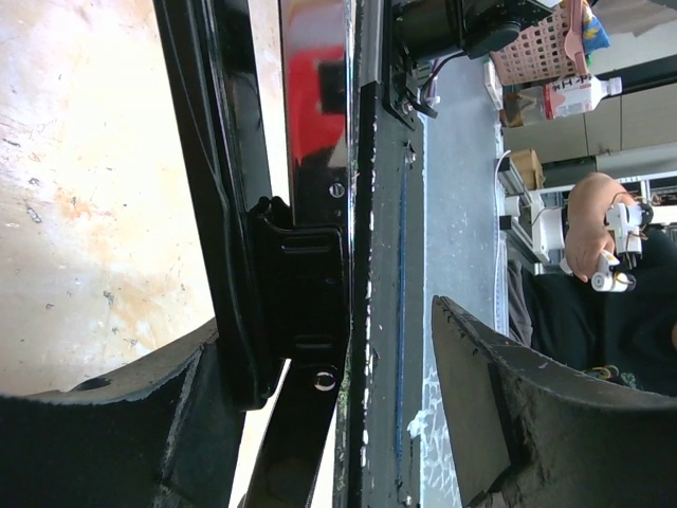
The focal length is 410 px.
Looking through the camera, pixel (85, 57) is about 0.174 metres away.
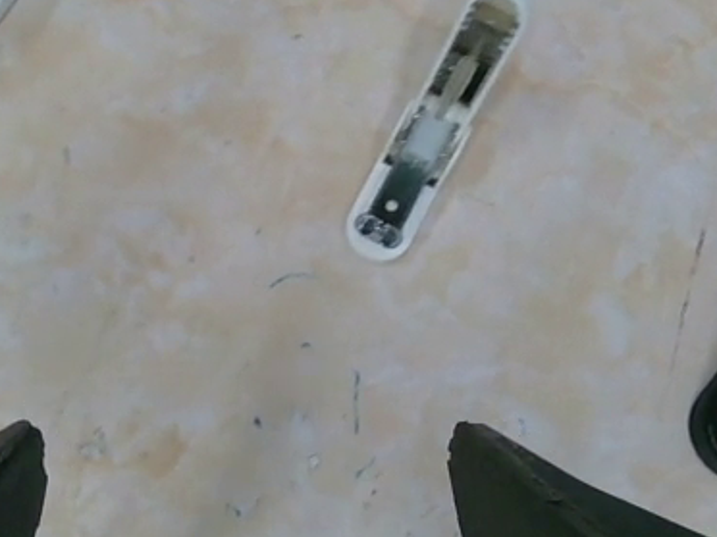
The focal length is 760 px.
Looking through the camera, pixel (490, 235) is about 0.321 metres away.
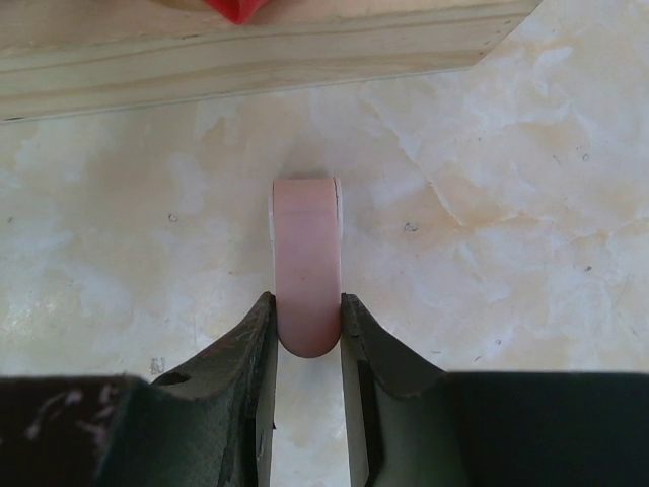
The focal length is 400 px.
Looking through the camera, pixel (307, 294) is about 0.131 metres away.
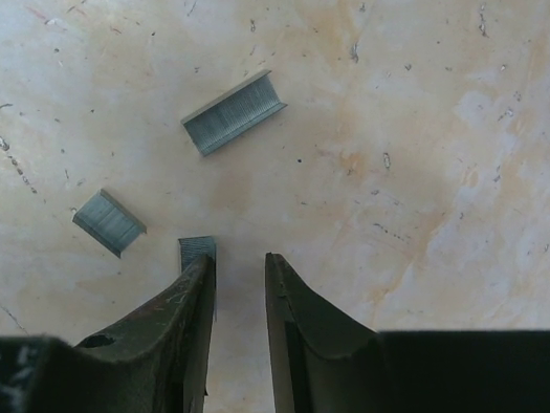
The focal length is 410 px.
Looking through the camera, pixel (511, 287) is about 0.210 metres away.
